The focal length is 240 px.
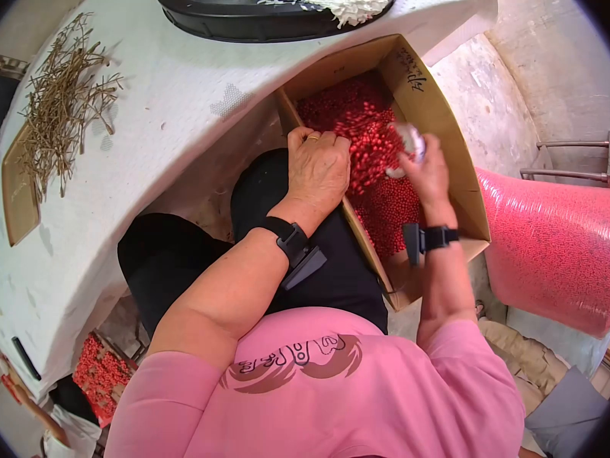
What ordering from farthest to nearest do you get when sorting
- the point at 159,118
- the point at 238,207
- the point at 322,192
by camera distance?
the point at 238,207
the point at 322,192
the point at 159,118

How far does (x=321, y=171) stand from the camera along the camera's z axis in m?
0.29

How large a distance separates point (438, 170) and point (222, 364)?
1.344ft

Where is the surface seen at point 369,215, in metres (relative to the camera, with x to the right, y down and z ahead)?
(0.167, -0.034, 0.591)

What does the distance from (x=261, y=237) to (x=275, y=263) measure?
0.03 meters

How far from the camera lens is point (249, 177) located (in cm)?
35.5

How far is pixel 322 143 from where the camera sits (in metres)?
0.29

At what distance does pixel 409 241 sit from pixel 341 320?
0.18 metres

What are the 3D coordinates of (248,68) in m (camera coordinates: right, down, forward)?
(-0.049, -0.144, 0.170)

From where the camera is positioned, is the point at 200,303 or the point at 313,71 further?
the point at 313,71

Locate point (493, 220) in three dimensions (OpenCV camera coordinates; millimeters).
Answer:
(817, -36, 769)

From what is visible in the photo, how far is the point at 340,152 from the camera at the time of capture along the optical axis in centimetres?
28.0

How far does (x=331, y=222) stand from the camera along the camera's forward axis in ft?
1.14

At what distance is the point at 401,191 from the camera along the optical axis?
581 mm

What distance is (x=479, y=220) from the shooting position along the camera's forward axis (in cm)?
37.1

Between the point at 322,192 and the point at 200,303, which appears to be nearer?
the point at 200,303

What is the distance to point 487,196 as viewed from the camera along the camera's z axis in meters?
0.81

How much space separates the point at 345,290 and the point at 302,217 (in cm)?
12.2

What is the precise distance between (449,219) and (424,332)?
0.592 ft

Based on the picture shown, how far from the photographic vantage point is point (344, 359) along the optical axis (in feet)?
0.61

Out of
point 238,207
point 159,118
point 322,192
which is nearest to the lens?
point 159,118

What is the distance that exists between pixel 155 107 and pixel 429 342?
1.371 feet
